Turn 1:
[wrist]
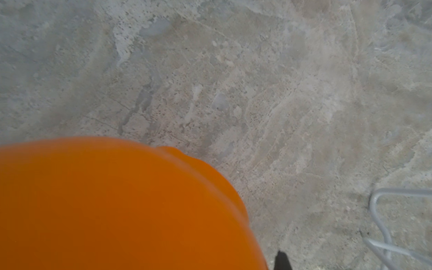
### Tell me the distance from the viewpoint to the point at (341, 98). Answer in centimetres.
about 15.8cm

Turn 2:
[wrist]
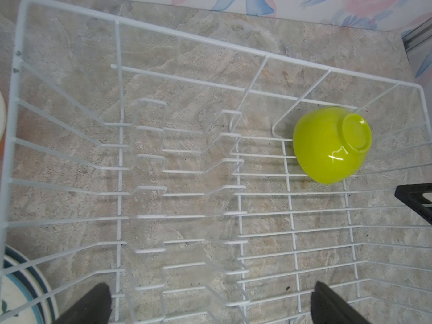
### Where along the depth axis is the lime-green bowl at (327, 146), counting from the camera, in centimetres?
about 27.2cm

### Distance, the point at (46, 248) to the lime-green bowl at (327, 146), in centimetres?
about 34.7cm

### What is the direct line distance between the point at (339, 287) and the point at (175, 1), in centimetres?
about 49.7cm

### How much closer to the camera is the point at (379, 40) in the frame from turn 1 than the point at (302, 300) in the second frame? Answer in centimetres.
13.7cm

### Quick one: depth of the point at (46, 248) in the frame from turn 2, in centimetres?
about 21.3cm

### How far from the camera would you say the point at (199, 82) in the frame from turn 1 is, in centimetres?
about 15.9cm

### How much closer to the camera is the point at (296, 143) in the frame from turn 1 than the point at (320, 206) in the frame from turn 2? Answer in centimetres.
18.7cm

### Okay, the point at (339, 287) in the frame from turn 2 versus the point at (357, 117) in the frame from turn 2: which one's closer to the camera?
the point at (357, 117) in the frame from turn 2

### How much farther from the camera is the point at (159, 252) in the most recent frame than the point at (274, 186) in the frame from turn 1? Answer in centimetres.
9.3cm

